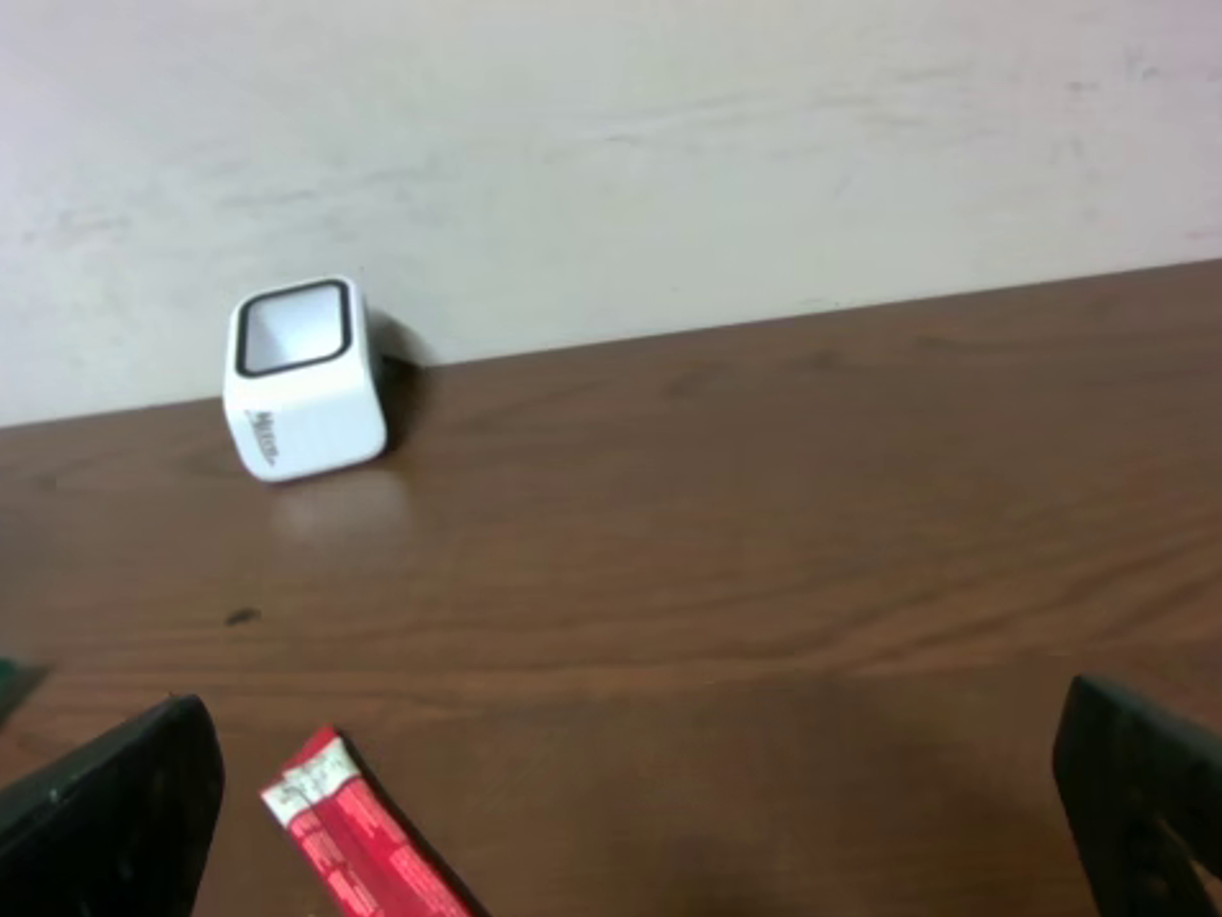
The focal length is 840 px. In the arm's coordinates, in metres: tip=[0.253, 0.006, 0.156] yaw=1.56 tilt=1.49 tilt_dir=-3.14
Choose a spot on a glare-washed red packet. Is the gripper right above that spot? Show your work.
Glare-washed red packet: pixel (382, 872)
Going straight down, the gripper lands: below the image
Error right in the image ≈ -0.102 m
Error up in the image ≈ 0.096 m
Image right, in the arm's axes = (cos(yaw), sin(yaw)) = (cos(1.56), sin(1.56)) = (0.011, 1.000)
Image up, in the arm's axes = (-sin(yaw), cos(yaw)) = (-1.000, 0.011)
Move = error right × image right + error up × image up = -0.102 × (0.011, 1.000) + 0.096 × (-1.000, 0.011) = (-0.097, -0.101) m
New position = tip + move = (0.253, 0.006) + (-0.097, -0.101) = (0.156, -0.095) m
Distance to move = √((-0.097)² + (-0.101)²) = 0.140 m
Lined up (within 0.02 m)? 0.140 ≥ 0.02, so no
